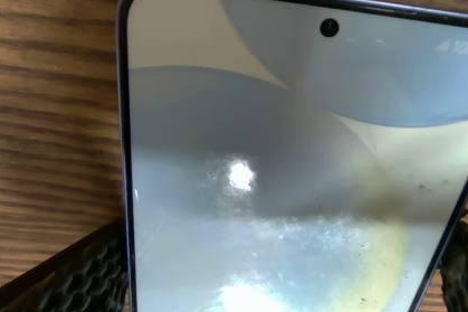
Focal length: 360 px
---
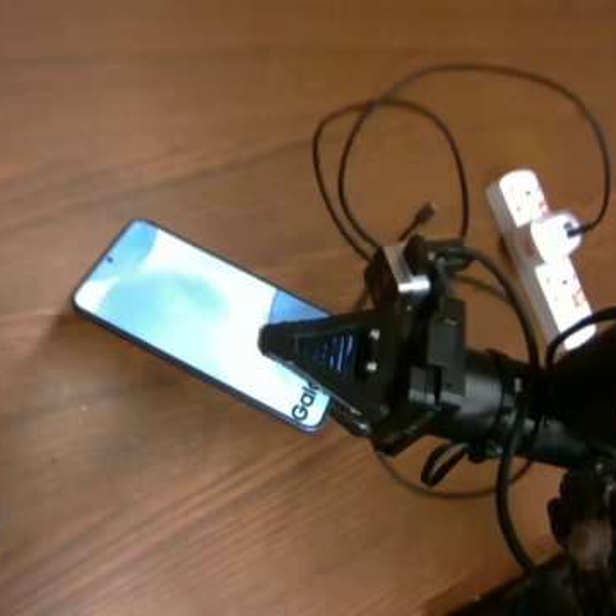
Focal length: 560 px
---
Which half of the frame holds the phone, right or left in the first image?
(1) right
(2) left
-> (1)
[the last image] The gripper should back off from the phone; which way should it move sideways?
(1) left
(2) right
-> (2)
